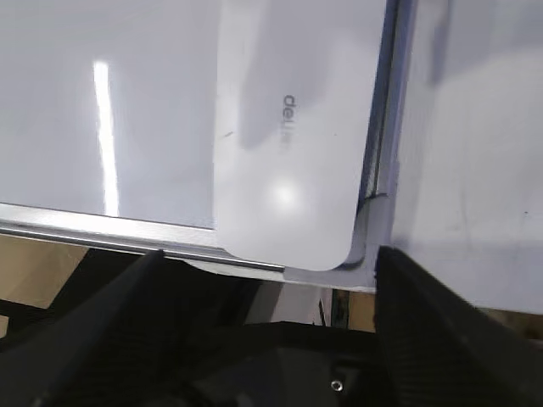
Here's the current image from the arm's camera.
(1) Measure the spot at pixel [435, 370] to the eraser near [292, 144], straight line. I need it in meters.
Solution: 0.101
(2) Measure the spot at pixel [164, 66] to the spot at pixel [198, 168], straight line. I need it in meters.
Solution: 0.054
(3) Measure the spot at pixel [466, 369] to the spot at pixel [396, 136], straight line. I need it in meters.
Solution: 0.138
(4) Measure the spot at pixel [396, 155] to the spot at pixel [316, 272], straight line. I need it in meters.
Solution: 0.068
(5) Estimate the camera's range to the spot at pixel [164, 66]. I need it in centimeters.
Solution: 21.0
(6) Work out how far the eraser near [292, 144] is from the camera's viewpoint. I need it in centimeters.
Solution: 16.5
